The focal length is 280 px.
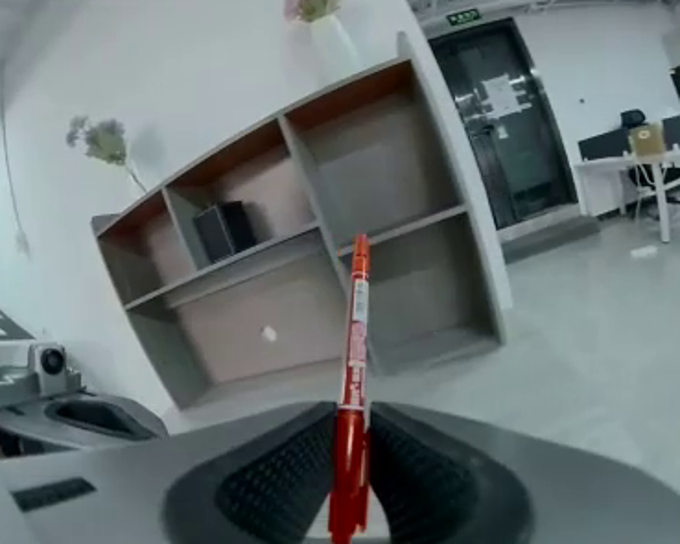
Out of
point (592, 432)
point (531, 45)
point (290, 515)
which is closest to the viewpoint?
point (290, 515)

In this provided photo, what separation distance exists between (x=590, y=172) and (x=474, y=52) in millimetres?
1895

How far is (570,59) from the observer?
2.114 m

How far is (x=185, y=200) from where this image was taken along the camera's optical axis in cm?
54.6

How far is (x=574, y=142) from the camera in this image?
7.771ft

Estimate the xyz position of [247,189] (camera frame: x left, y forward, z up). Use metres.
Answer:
(0.206, 0.598, 0.184)

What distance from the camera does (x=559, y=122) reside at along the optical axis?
2.371 m

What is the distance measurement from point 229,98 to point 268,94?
104mm

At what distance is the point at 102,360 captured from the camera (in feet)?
3.096

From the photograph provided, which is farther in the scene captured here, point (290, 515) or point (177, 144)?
point (177, 144)

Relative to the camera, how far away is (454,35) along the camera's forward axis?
8.141 feet

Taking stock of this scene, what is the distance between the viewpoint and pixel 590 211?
8.308 feet

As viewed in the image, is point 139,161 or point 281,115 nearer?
point 281,115

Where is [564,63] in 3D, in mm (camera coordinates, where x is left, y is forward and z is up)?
(-2474, 2152, 2344)

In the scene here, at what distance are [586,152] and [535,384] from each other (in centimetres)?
318.7

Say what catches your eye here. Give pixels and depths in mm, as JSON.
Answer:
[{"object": "red pen", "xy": [354, 351], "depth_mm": 119}]

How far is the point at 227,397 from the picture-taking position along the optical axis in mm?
647

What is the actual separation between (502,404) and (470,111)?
3.312 metres
